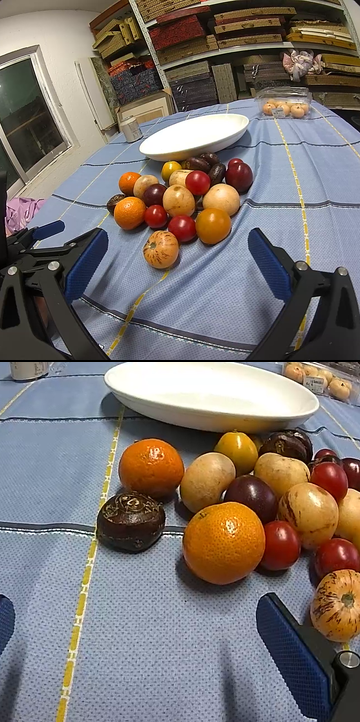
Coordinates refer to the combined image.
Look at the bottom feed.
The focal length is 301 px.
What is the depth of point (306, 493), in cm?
17.2
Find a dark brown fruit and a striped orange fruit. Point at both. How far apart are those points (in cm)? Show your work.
Dark brown fruit: pixel (131, 522), depth ≈ 18.0 cm
Striped orange fruit: pixel (341, 604), depth ≈ 12.8 cm
Difference across the image ≈ 12.0 cm
Depth difference = 18.0 - 12.8 = 5.2 cm
Distance = sqrt(difference across the image^2 + depth difference^2) = sqrt(12.0^2 + 5.2^2) = 13.1 cm
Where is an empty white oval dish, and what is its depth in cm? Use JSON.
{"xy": [210, 392], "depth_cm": 37.0}
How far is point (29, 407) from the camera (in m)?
0.357
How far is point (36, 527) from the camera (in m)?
0.205
